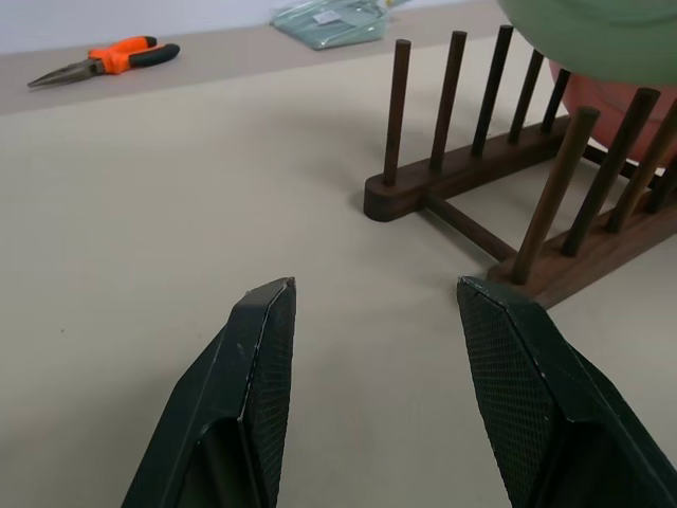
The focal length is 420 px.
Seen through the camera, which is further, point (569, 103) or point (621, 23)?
point (569, 103)

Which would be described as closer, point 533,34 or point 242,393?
point 242,393

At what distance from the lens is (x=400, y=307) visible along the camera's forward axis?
0.192 meters

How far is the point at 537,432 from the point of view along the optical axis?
0.211 feet

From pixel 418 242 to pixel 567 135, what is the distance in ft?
0.318

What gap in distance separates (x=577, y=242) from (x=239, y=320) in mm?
174

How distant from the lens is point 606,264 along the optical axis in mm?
207

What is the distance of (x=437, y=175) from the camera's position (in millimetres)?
244

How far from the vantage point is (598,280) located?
0.211m

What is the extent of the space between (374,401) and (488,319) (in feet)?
0.236

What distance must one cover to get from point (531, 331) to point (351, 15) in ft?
1.918

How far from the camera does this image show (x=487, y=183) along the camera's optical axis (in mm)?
271

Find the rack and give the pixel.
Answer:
(497, 201)

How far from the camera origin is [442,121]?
23.1 centimetres

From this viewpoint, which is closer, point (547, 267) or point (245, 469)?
point (245, 469)

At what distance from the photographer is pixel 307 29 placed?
1.738ft

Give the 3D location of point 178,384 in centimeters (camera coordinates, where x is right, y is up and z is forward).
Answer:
(-2.5, -2.0, 6.5)

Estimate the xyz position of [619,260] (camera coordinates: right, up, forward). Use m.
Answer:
(0.146, -0.003, 0.215)
